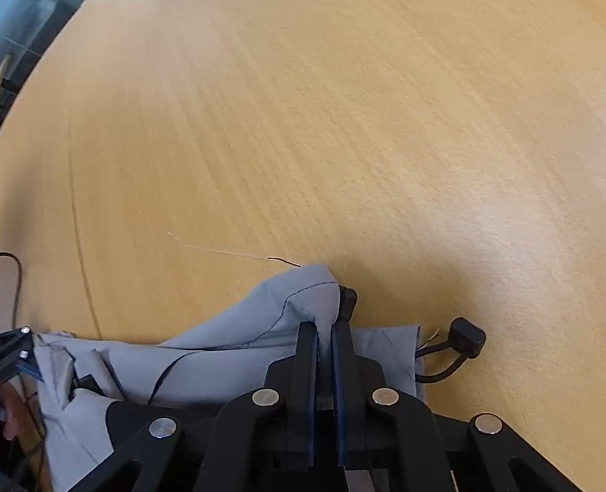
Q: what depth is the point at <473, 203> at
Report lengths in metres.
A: Approx. 0.117 metres
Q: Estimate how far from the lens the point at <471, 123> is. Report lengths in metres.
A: Approx. 0.119 metres
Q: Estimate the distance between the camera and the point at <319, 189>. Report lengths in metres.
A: Approx. 0.143 metres
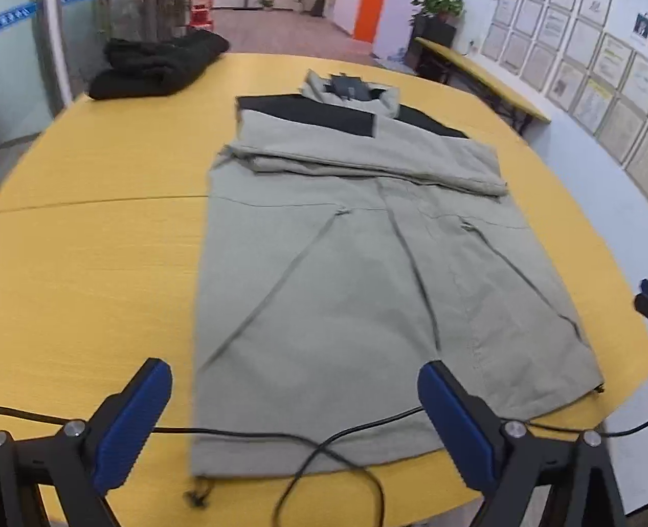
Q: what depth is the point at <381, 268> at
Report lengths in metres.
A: Approx. 0.360 metres
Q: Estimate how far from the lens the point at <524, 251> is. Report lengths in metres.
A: Approx. 0.454 metres
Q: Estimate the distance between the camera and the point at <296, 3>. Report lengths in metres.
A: Approx. 5.253 metres
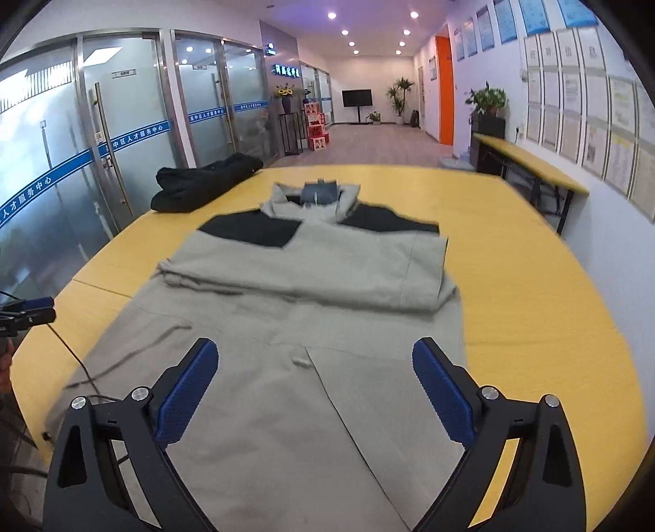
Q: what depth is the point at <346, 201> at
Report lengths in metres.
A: Approx. 0.542 metres
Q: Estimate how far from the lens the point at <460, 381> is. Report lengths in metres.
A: Approx. 0.071 metres
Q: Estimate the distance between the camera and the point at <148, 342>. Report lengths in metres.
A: Approx. 0.315 metres
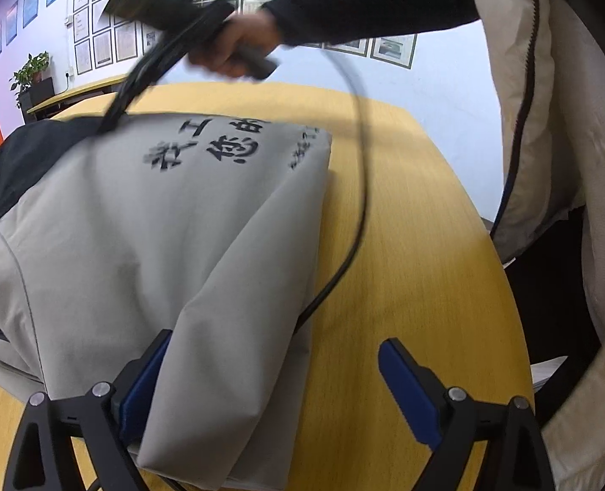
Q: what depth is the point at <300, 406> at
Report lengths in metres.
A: Approx. 0.113 metres
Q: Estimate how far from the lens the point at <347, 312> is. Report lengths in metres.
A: Approx. 0.162 metres
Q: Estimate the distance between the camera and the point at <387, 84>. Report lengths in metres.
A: Approx. 1.143 metres
